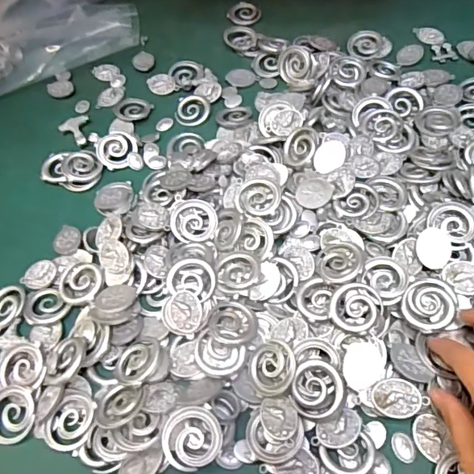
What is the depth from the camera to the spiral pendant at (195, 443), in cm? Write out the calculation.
Edges: (191, 406), (191, 472)
Physical size parallel to the image plane ≈ 4.4 cm
Size in the image = 472 - 406 = 66 px
Focal length ≈ 490 px
Depth = focal length × physical size / size in the image = 490 × 4.4 / 66 = 32.7 cm
